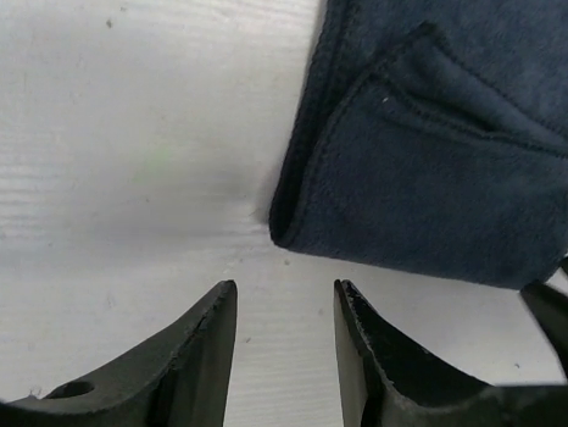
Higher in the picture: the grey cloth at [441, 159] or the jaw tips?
the grey cloth at [441, 159]
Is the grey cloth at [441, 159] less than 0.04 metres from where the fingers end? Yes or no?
no
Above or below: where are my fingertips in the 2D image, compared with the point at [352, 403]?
above
